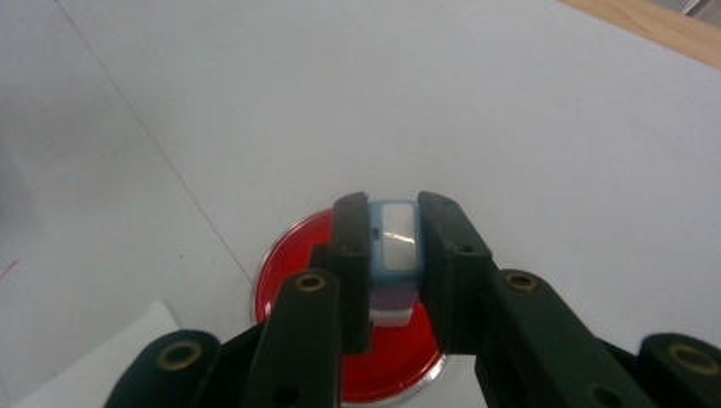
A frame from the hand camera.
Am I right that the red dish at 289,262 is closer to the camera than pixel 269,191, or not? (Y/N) Y
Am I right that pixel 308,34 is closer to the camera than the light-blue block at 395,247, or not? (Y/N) N
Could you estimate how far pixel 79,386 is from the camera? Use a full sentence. Looking through the camera, pixel 79,386 is about 13.5 centimetres away.
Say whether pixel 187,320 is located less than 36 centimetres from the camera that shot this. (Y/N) Y
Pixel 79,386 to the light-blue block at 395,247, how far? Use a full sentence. The real-world distance between pixel 79,386 and the light-blue block at 395,247 is approximately 13.3 centimetres.
